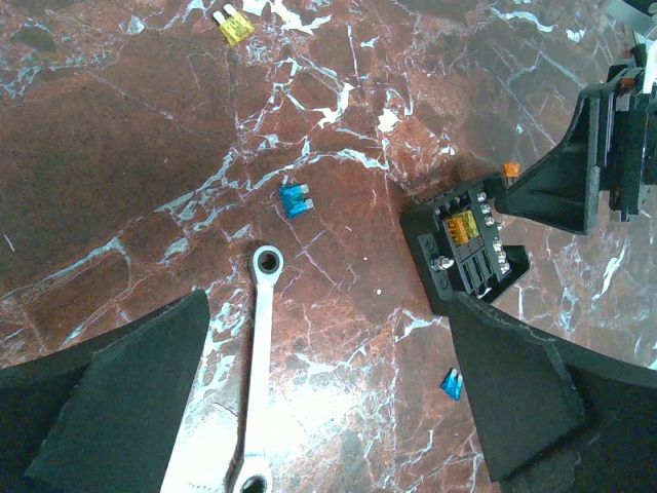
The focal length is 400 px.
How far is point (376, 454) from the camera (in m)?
0.262
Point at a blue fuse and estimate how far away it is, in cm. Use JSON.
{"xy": [295, 204], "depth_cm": 23.7}
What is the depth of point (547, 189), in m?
0.298
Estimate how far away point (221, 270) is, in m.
0.214
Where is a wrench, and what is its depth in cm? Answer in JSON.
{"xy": [252, 477], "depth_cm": 20.7}
